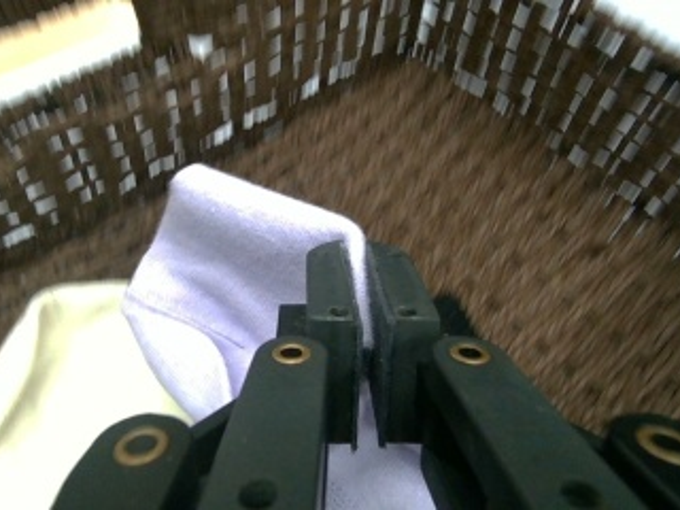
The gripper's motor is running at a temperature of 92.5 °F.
How far away from the viewer does pixel <394, 358> sit (centimetres)? No need to be exact.
8 cm
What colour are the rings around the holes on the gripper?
Brass or gold
the depth at pixel <481, 300> (centimetres)? No need to be exact.
19 cm
What's the z-distance of pixel <28, 389> from the camera (centimetres)? No need to be exact.
13 cm
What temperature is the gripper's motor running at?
92.5 °F
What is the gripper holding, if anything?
A light purple cloth
How much extra distance from the camera does the brown wicker basket located at <536, 96> have compared with pixel <71, 154> (centimetres)? No need to be exact.
6 cm
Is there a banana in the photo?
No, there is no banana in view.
